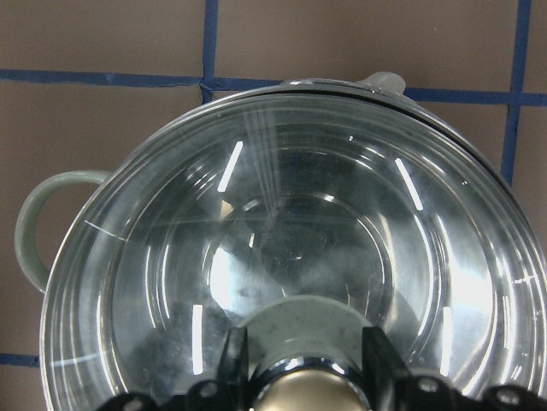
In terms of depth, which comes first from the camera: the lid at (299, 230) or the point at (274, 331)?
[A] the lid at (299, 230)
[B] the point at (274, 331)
B
